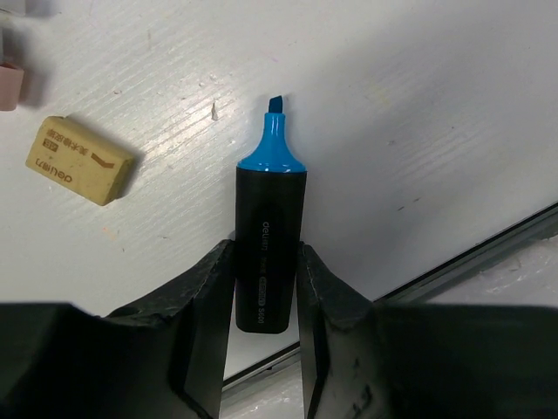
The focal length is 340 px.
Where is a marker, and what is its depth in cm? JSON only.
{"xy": [270, 175], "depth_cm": 12.7}
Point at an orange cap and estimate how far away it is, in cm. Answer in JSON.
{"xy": [10, 73], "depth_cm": 11.8}
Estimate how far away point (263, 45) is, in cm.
12.9
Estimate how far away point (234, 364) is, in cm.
8.0
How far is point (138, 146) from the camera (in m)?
0.139
